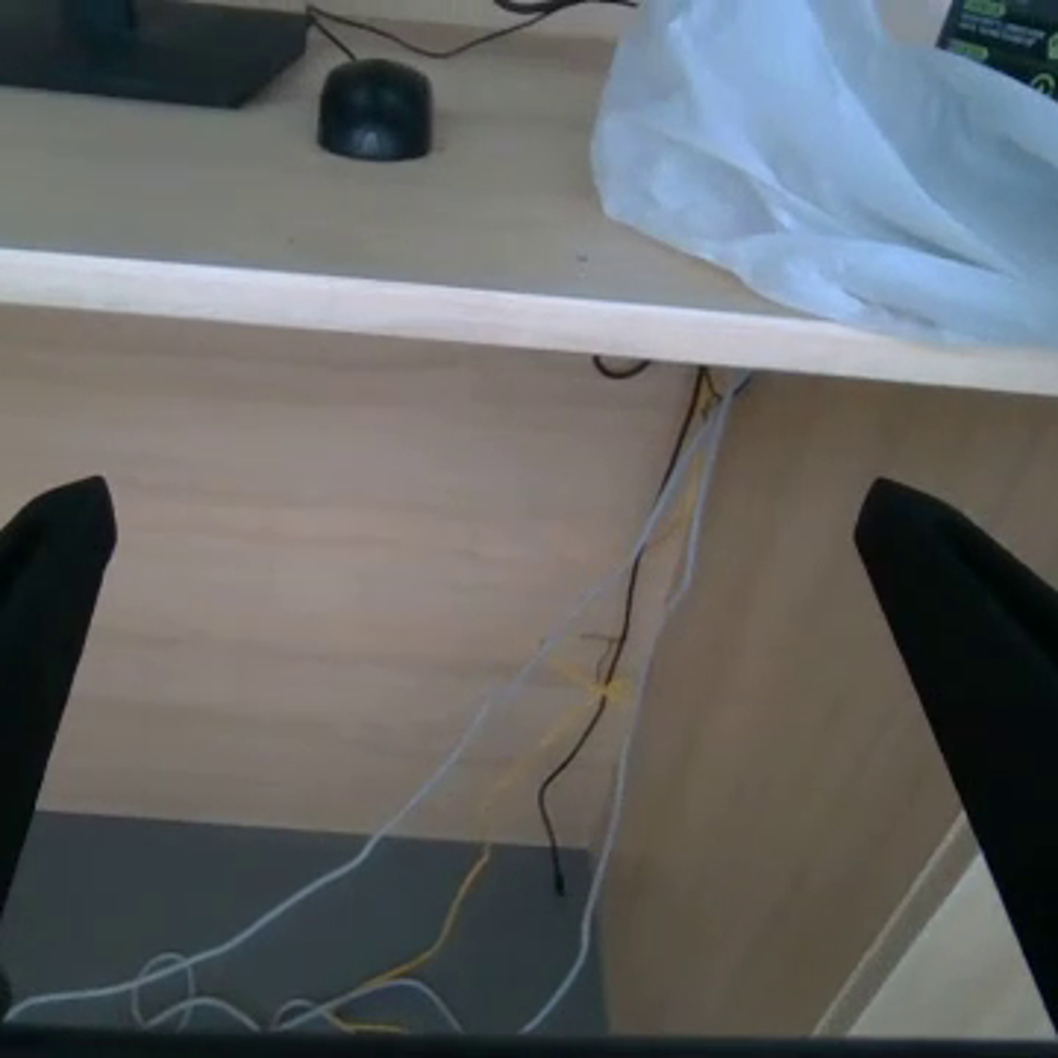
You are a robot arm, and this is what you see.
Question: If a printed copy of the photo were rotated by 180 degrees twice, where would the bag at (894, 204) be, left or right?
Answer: right

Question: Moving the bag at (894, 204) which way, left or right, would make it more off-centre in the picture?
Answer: right

